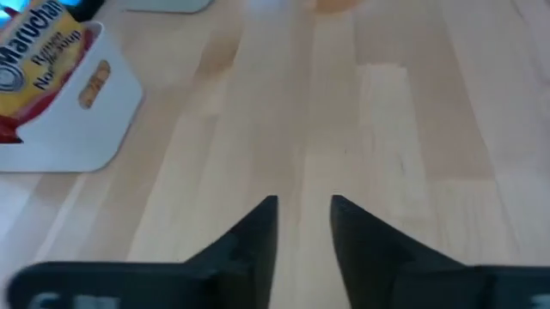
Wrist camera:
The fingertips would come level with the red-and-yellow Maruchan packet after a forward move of 15.2 centimetres.
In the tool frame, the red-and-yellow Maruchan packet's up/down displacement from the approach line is 6.9 centimetres up.
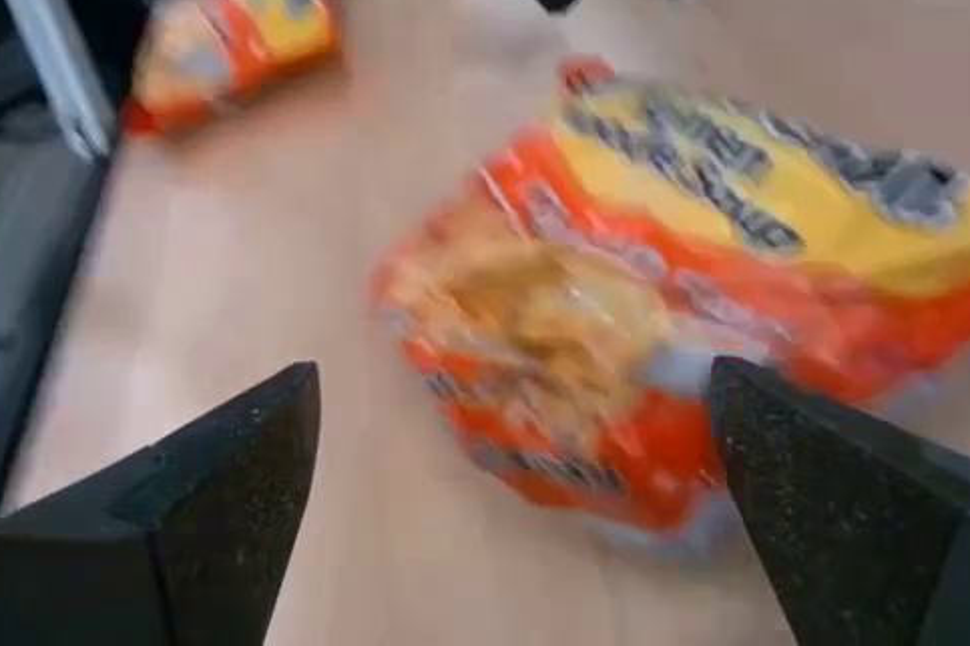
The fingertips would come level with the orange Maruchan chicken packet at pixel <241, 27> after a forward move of 24.3 centimetres.
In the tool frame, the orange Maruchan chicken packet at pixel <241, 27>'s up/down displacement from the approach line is 6.2 centimetres up.
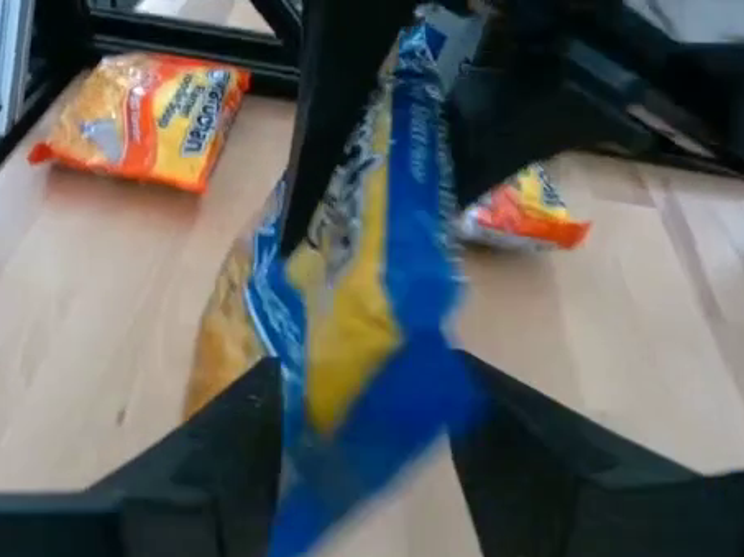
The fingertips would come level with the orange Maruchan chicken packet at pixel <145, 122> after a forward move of 26.6 centimetres.
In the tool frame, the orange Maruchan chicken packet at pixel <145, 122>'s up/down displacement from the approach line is 3.9 centimetres up.
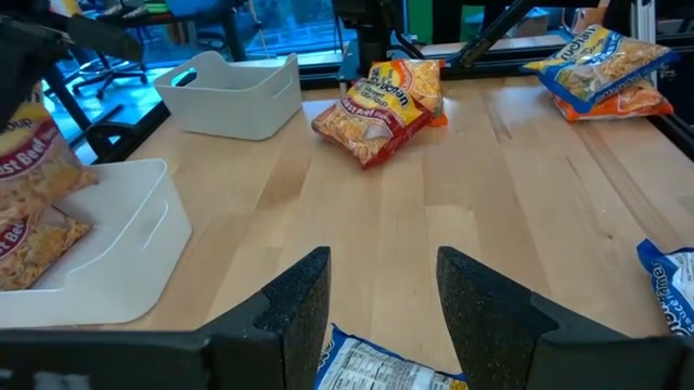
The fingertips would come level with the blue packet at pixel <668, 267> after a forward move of 12.3 centimetres.
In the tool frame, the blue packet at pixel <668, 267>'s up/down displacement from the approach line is 7.7 centimetres down.
